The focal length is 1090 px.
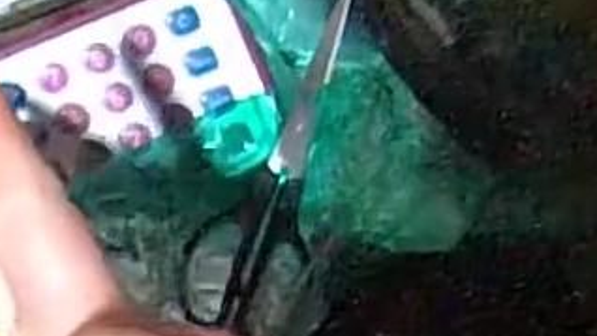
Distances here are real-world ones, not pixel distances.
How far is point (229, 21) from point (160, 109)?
0.156 ft

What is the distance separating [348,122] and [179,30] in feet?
0.271

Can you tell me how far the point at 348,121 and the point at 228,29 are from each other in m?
0.065

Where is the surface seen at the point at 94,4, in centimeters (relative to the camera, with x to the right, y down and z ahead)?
(-8.2, -6.6, 44.7)

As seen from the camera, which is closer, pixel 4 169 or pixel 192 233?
pixel 4 169

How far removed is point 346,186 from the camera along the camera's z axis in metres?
0.469

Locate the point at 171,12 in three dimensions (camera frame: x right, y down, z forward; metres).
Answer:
(-0.053, -0.065, 0.460)

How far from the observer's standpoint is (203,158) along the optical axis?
0.463 m

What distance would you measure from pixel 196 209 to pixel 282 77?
6.9 cm

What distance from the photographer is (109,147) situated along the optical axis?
463mm

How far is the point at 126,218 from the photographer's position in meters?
0.451

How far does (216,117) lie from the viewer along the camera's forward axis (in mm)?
467

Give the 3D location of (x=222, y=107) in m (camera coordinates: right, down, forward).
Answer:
(-0.032, -0.026, 0.468)

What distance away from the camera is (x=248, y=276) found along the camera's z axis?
45.2 centimetres

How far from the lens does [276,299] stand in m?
0.451

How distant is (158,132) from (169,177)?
21 mm

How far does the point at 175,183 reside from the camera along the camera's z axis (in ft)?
1.506

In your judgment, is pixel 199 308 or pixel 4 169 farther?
pixel 199 308

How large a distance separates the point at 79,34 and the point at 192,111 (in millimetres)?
55

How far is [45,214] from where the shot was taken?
0.239 metres

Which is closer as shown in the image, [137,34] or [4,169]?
[4,169]
